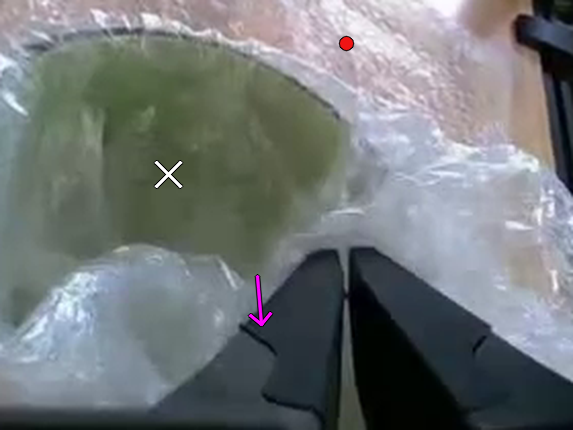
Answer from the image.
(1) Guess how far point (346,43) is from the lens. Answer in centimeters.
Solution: 30.9 cm
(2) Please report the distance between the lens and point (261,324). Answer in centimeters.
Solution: 8.0 cm
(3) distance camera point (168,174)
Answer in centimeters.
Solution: 16.3 cm
